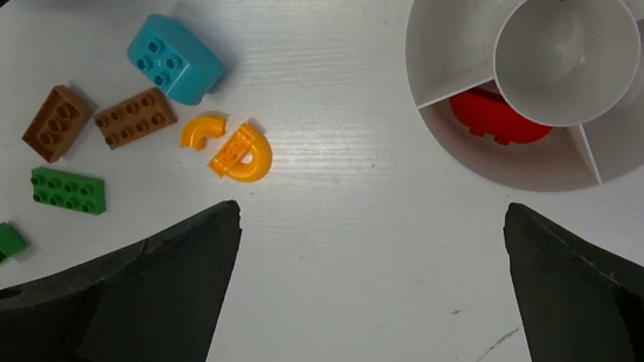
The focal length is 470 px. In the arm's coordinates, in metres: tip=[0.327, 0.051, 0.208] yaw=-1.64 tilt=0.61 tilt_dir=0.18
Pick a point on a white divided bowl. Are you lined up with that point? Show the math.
White divided bowl: at (454, 17)
Where the gripper would land, going straight down: (429, 103)
Offset right in the picture ≈ 0.017 m
Offset up in the picture ≈ 0.060 m
Picture right, in the arm's axes = (cos(yaw), sin(yaw)) = (cos(-1.64), sin(-1.64)) = (-0.069, -0.998)
Picture up, in the arm's axes = (-sin(yaw), cos(yaw)) = (0.998, -0.069)
Move = offset right × picture right + offset up × picture up = 0.017 × (-0.069, -0.998) + 0.060 × (0.998, -0.069) = (0.059, -0.021) m
New position = tip + move = (0.327, 0.051) + (0.059, -0.021) = (0.386, 0.030) m
Distance to move = √(0.059² + (-0.021)²) = 0.063 m
Lined up (within 0.02 m)? 0.063 ≥ 0.02, so no
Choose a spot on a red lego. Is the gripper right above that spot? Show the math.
Red lego: at (501, 119)
Where the gripper would land, going straight down: (429, 103)
Offset right in the picture ≈ 0.048 m
Offset up in the picture ≈ 0.002 m
Picture right, in the arm's axes = (cos(yaw), sin(yaw)) = (cos(-1.64), sin(-1.64)) = (-0.069, -0.998)
Picture up, in the arm's axes = (-sin(yaw), cos(yaw)) = (0.998, -0.069)
Move = offset right × picture right + offset up × picture up = 0.048 × (-0.069, -0.998) + 0.002 × (0.998, -0.069) = (-0.001, -0.048) m
New position = tip + move = (0.327, 0.051) + (-0.001, -0.048) = (0.326, 0.003) m
Distance to move = √((-0.001)² + (-0.048)²) = 0.048 m
Lined up (within 0.02 m)? 0.048 ≥ 0.02, so no
